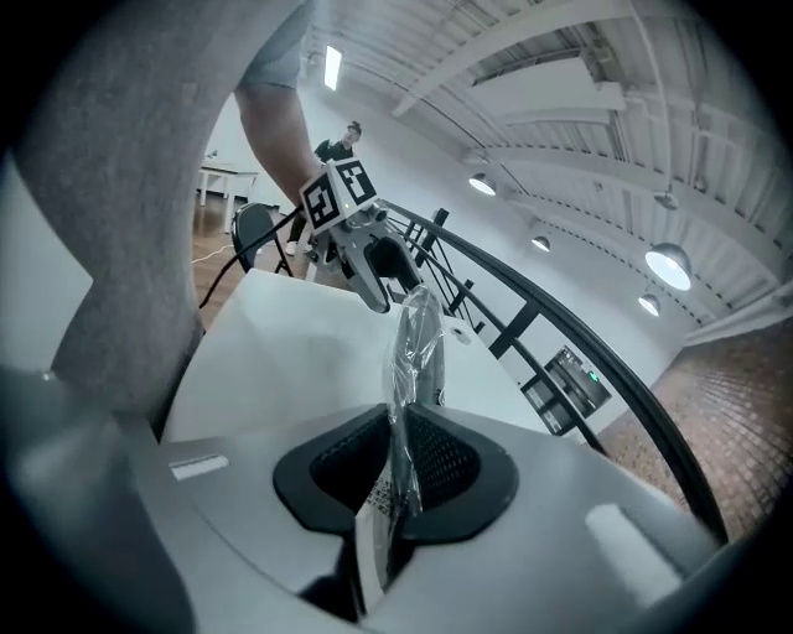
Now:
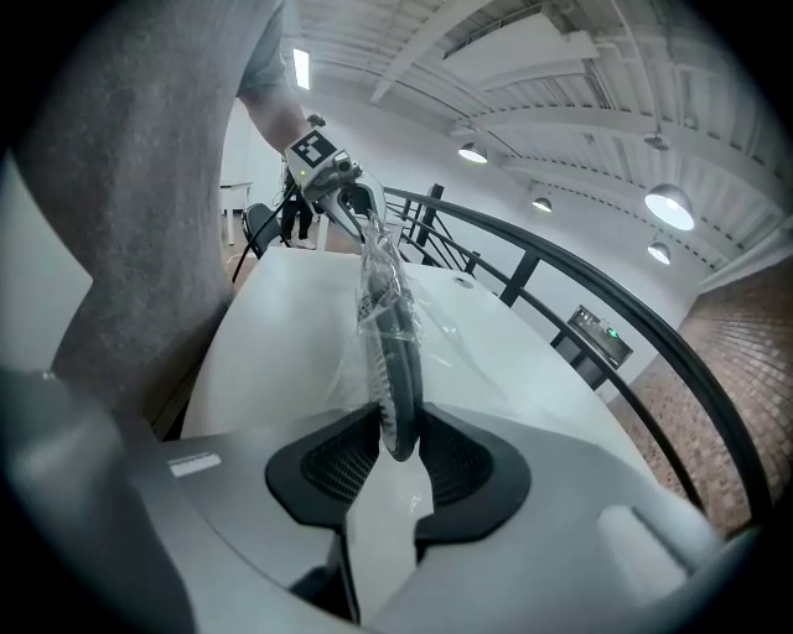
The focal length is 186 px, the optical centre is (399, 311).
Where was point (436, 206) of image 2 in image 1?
[439, 234]
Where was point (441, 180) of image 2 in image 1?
[447, 204]
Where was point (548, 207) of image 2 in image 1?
[546, 246]
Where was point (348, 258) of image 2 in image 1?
[344, 295]
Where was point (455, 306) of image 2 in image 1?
[450, 372]
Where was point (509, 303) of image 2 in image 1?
[498, 356]
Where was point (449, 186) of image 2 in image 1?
[453, 211]
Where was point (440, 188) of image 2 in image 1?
[445, 213]
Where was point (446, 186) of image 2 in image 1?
[451, 211]
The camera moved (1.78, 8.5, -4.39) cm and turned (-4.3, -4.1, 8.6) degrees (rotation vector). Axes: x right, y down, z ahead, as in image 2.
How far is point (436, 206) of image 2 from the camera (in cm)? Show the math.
In image 1: (439, 234)
Lens distortion: too large to triangulate
Depth by eye: about 121.9 cm
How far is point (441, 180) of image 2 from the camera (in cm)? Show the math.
In image 1: (447, 204)
Lens distortion: too large to triangulate
Depth by eye: about 402.4 cm
